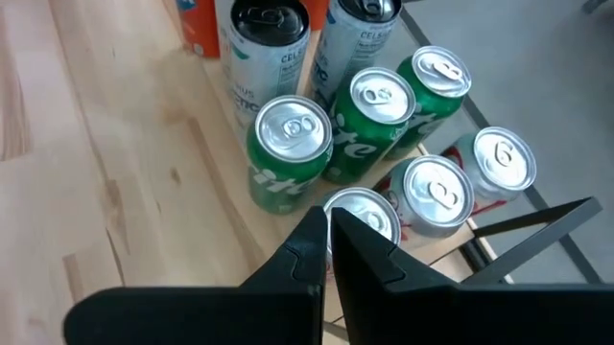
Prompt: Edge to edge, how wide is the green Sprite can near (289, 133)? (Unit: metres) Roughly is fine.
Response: 0.06 metres

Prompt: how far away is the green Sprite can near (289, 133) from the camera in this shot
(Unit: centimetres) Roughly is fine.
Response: 22 centimetres

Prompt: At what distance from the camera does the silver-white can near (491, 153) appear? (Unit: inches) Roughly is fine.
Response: 9 inches

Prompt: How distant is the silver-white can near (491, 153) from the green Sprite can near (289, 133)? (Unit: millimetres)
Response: 157 millimetres

